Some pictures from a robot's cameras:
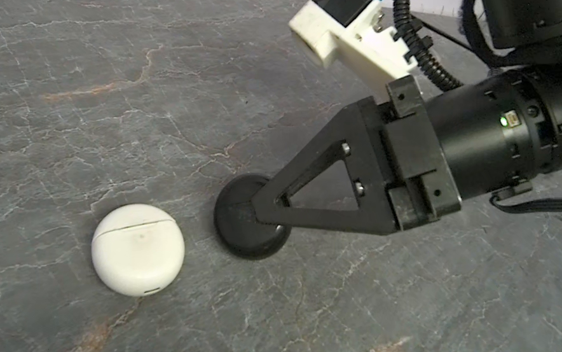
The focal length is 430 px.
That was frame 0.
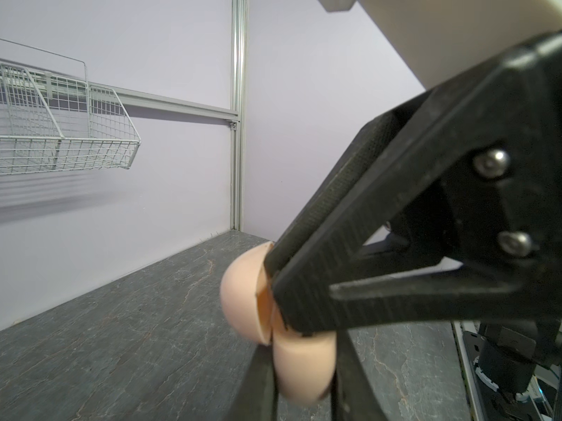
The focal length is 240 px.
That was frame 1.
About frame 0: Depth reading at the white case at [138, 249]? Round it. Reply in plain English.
About 23 cm from the camera.
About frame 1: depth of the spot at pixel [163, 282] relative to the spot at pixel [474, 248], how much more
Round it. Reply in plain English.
Approximately 51 cm.
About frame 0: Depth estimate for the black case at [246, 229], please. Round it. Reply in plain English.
The depth is 26 cm.
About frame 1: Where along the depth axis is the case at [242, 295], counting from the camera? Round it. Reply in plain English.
Roughly 7 cm.
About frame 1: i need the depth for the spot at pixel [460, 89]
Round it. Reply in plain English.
It's about 5 cm away.
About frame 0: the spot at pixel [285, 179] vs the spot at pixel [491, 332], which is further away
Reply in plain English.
That's the spot at pixel [491, 332].
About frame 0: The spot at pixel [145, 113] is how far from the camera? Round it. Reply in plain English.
The spot at pixel [145, 113] sits about 32 cm away.
